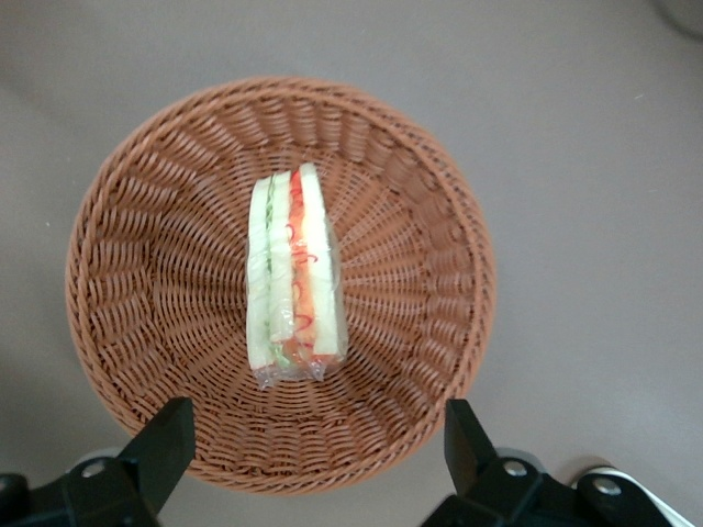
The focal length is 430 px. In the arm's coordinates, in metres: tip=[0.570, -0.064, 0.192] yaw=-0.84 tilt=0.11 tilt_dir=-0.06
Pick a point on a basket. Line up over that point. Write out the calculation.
Basket: pixel (157, 295)
Spot straight below the gripper: (322, 357)
Offset right in the image ≈ -0.126 m
Offset up in the image ≈ 0.018 m
Image right, in the arm's axes = (cos(yaw), sin(yaw)) = (cos(-0.84), sin(-0.84)) = (0.667, -0.745)
Image up, in the arm's axes = (-sin(yaw), cos(yaw)) = (0.745, 0.667)
Move = offset right × image right + offset up × image up = -0.126 × (0.667, -0.745) + 0.018 × (0.745, 0.667) = (-0.071, 0.106) m
Goal = tip + move = (0.570, -0.064) + (-0.071, 0.106) = (0.499, 0.042) m
Distance to move = √((-0.071)² + 0.106²) = 0.128 m
Lined up to begin with (within 0.02 m)? 0.128 ≥ 0.02, so no
